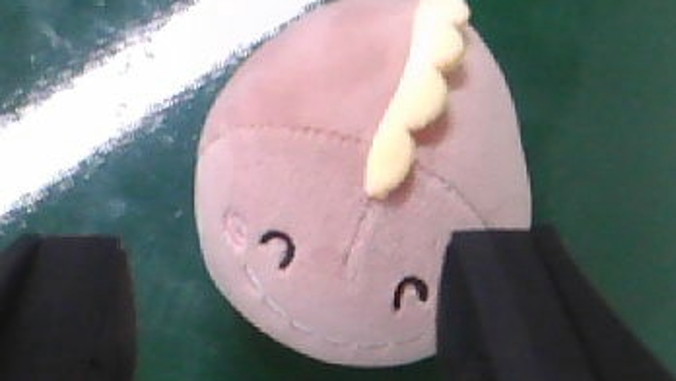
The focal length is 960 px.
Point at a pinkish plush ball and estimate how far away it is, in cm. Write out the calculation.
Location: (360, 140)
Edges: (327, 4), (391, 364)
Span in pixels = √((391 − 327)² + (364 − 4)²) = 366 px
Physical span ≈ 8.4 cm
Depth = focal length × physical span / span in pixels = 960 × 8.4 / 366 = 22.0 cm
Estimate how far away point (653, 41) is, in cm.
30.2
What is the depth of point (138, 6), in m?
0.31
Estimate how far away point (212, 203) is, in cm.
21.7
